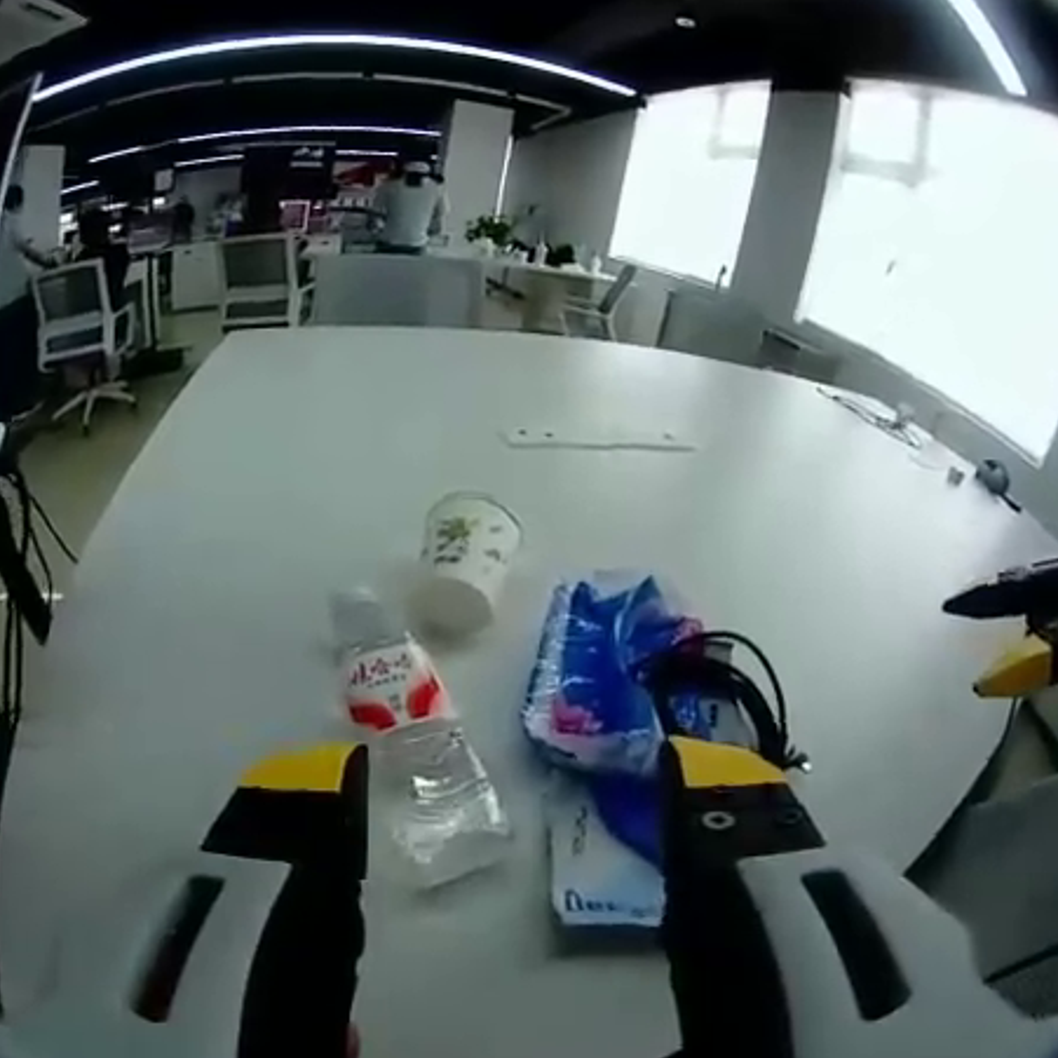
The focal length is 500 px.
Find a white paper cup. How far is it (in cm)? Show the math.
Pixel: (470, 545)
Opposite edges: (436, 630), (486, 496)
Size in pixels = sqrt((486 - 436)**2 + (630 - 496)**2) = 143 px
Real size ~ 10.0 cm
Distance from the camera = focal length * real size / size in pixels = 500 * 10.0 / 143 = 35.0 cm
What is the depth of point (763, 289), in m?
2.629
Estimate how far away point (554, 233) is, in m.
4.985
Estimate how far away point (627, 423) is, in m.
0.720
